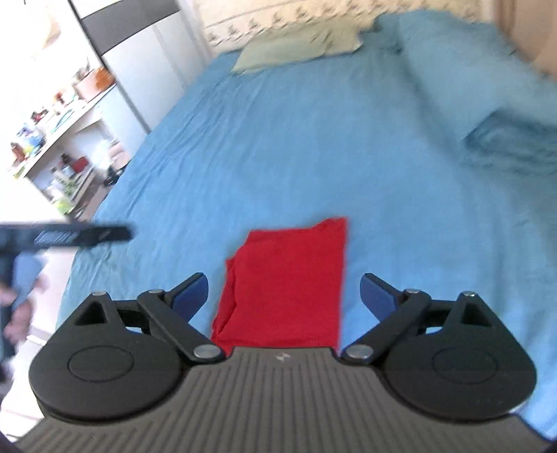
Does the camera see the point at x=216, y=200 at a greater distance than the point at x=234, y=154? Nope
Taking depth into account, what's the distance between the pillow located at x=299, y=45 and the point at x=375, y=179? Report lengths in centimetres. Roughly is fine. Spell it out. Ninety-one centimetres
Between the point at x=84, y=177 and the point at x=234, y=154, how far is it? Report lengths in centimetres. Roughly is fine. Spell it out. One hundred four centimetres
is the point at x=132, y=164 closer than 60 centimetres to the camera Nope
